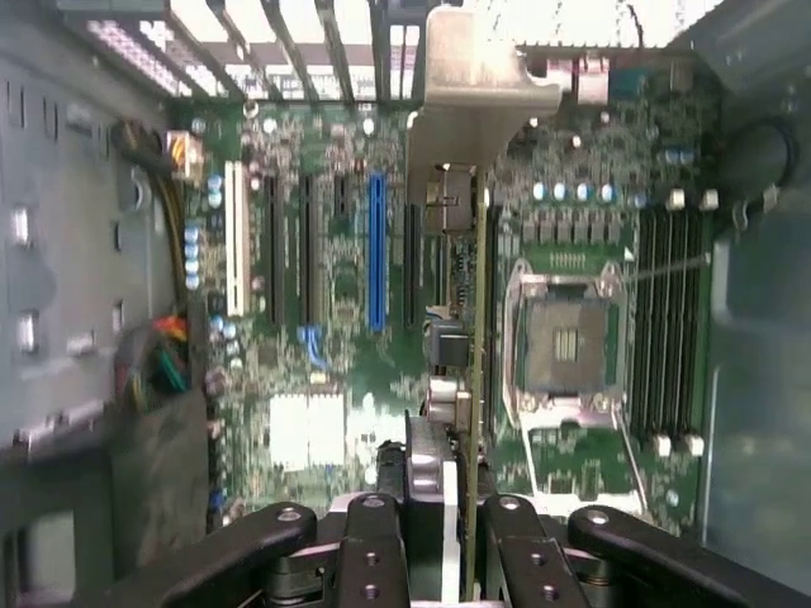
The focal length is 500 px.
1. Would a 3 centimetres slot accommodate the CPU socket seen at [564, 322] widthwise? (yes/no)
no
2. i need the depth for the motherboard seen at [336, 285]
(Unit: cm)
30.1 centimetres
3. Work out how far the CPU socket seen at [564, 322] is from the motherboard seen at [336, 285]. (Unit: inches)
5.5 inches
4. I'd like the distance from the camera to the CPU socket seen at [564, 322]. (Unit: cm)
30.4 centimetres
